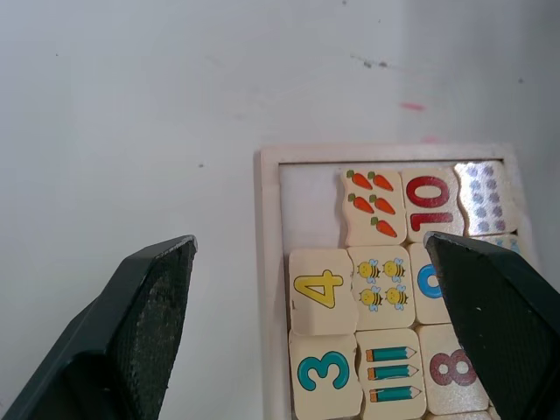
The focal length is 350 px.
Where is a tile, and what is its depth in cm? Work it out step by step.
Location: (389, 367)
Opposite edges: (359, 377), (422, 372)
Apparent span = sqrt((422 - 359)^2 + (377 - 372)^2) = 63 px
Physical span ≈ 2.7 cm
Distance = focal length * physical span / apparent span = 350 * 2.7 / 63 = 15.0 cm
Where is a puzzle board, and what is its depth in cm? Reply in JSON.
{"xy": [329, 199], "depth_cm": 15.9}
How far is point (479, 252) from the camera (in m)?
0.077
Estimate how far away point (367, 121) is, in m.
0.172
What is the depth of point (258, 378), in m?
0.143
